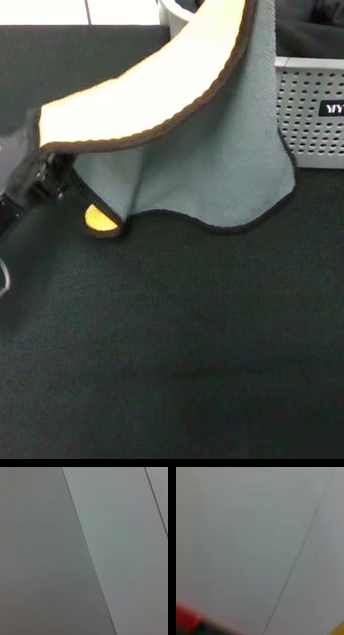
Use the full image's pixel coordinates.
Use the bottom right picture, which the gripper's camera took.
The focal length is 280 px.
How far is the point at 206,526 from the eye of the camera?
20.32 inches

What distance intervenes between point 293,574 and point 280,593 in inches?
2.50

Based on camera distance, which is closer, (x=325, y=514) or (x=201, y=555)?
(x=201, y=555)

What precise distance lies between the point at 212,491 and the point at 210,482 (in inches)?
0.66

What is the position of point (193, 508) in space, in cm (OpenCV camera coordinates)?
(-11.6, -7.6, 49.6)

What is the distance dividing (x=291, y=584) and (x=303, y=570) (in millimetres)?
55

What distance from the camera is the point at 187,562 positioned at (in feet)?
1.613

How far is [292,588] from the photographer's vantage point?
0.702 m

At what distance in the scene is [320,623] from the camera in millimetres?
790

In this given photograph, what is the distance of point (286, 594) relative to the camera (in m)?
0.687

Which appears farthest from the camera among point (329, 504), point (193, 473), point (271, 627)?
point (329, 504)

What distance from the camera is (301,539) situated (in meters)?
0.720

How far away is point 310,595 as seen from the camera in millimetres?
759

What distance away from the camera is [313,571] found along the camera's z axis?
2.507 feet

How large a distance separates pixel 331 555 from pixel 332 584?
0.276ft

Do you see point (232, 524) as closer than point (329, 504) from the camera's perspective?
Yes

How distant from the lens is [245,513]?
58.3 cm

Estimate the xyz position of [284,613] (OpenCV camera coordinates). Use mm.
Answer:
(59, 150, 686)

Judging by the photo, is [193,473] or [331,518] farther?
[331,518]

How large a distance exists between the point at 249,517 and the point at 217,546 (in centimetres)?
10.2

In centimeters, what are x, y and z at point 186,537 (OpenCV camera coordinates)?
(-12.9, -2.3, 48.8)

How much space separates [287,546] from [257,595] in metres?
0.144

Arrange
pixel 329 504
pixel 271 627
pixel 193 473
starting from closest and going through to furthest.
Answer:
pixel 193 473
pixel 271 627
pixel 329 504
